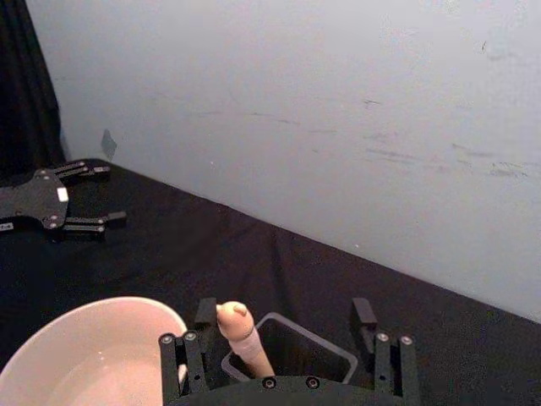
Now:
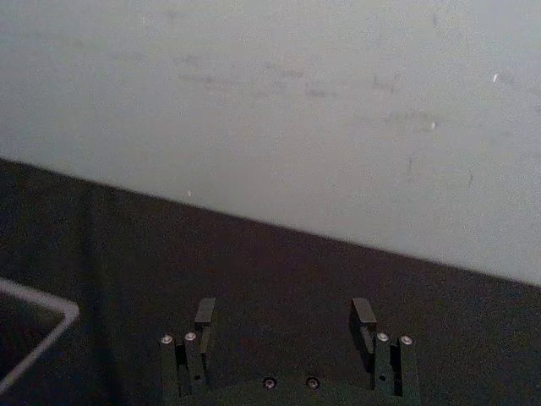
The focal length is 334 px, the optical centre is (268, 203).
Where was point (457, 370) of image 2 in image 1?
out of view
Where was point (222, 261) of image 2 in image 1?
[393, 316]
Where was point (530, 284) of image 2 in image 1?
out of view
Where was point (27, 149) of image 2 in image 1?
[229, 194]
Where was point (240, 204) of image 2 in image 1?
[405, 261]
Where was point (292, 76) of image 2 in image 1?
[477, 156]
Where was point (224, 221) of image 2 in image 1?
[391, 276]
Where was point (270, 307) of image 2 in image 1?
[444, 370]
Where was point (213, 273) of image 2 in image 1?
[386, 326]
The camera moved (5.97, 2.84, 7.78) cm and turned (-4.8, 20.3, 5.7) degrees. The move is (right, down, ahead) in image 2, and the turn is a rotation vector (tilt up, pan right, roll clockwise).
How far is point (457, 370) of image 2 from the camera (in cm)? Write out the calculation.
Match in image 1: out of view, so can't triangulate
Depth by eye ≈ 27.0 cm
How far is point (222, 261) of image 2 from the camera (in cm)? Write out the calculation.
Match in image 1: (393, 316)
Lens distortion: small
With the camera's turn undone = (393, 316) rotated by (4.8, -20.3, -5.7) degrees = (276, 273)
Disparity in x = 276 − 222 = 54 px
Pixels from centre = 276 − 268 = 8 px
Depth = (focal length × move right − pixels from centre × move ahead) ÷ disparity = (334 × 5.97 − 8 × 7.78) ÷ 54 = (1993.98 − 62.24) ÷ 54 = 1931.74 ÷ 54 = 35.8 cm
